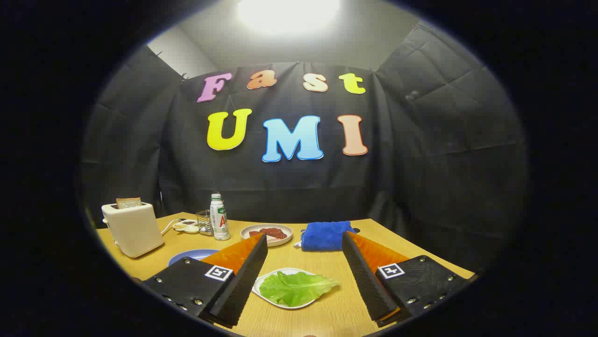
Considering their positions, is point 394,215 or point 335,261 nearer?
point 335,261

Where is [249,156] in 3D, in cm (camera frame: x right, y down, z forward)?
(-32.5, -12.1, 86.8)

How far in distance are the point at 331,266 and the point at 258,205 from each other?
0.621 metres

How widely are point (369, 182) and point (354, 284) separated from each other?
2.447 feet

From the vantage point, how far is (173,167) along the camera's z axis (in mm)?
802

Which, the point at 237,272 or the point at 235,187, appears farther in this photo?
the point at 235,187

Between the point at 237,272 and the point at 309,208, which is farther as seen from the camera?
the point at 309,208

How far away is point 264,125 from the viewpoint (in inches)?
34.91

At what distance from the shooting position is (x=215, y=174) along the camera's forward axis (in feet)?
2.754

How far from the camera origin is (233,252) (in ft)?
0.317

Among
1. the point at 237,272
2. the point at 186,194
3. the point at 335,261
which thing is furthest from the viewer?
the point at 186,194

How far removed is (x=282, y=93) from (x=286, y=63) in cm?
40.9

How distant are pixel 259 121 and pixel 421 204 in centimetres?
108.8

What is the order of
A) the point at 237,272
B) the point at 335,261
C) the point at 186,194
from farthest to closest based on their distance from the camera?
1. the point at 186,194
2. the point at 335,261
3. the point at 237,272

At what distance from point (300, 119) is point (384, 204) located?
814mm

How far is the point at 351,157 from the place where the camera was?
2.918ft

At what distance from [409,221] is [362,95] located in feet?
3.331

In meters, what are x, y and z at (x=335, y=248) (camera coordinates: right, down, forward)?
(0.096, 0.259, 0.412)

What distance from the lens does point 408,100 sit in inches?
25.51

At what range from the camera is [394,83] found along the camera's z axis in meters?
0.725

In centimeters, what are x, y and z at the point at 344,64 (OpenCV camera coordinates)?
(34.4, -108.9, 95.9)

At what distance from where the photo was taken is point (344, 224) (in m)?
0.489

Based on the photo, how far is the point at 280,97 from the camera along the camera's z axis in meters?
0.913
